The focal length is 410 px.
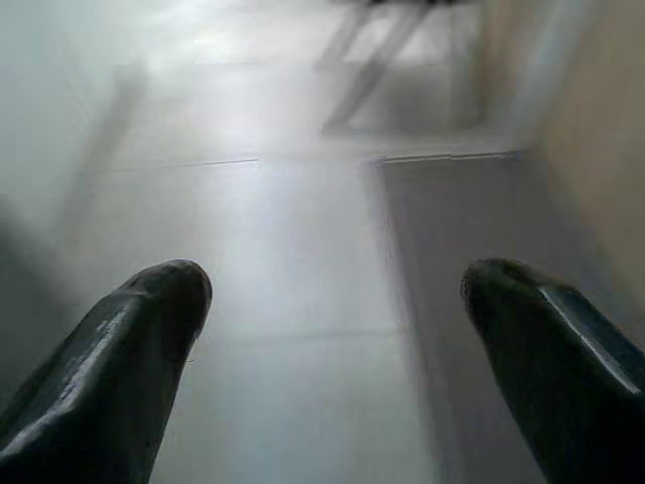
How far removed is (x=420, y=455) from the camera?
759 mm

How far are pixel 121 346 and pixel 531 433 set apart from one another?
0.246ft

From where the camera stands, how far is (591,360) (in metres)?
0.06

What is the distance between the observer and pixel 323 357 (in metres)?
0.85

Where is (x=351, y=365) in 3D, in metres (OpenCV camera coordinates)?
(0.058, 0.263, 0.838)

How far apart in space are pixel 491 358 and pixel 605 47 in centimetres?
105.2

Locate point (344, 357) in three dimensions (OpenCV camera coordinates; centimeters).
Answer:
(4.4, 24.9, 84.8)

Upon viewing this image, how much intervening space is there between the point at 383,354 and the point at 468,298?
2.565 ft

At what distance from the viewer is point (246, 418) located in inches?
31.29

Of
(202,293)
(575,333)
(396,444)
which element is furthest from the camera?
(396,444)

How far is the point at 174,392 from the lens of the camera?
82mm

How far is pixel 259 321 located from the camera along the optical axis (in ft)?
2.94

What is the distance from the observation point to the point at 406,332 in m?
0.87

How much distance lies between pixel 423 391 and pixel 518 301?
802 mm

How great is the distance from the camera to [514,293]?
80 mm

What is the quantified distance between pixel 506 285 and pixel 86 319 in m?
0.08

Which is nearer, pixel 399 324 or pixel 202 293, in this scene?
pixel 202 293

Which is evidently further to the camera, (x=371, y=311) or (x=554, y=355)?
(x=371, y=311)

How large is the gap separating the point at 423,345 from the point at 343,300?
197 millimetres

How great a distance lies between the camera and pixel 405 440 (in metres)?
0.77

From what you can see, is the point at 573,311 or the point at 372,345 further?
the point at 372,345

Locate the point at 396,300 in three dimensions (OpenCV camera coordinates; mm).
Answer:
(165, 142, 915)

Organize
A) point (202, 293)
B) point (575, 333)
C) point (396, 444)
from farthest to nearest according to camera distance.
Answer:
point (396, 444) > point (202, 293) > point (575, 333)
